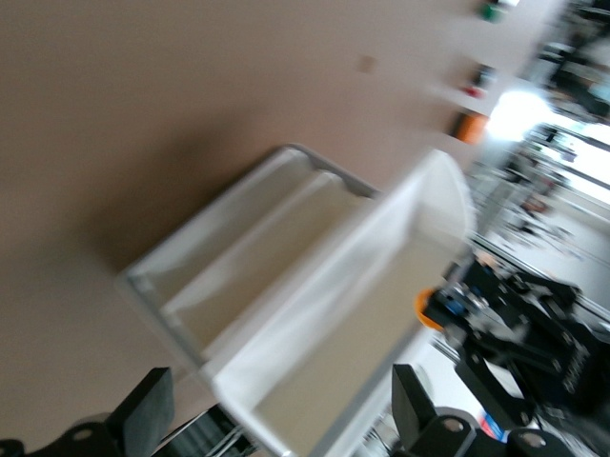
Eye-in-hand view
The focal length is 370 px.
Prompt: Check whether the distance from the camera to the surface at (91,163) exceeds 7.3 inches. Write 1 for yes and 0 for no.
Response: 1

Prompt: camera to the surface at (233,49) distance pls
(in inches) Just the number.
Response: 14.3

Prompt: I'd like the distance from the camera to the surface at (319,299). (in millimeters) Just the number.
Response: 372

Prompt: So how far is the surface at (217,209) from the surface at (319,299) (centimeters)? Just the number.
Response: 17.3

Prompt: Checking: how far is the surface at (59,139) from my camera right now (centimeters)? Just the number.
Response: 28.8

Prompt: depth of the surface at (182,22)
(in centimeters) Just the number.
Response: 31.2

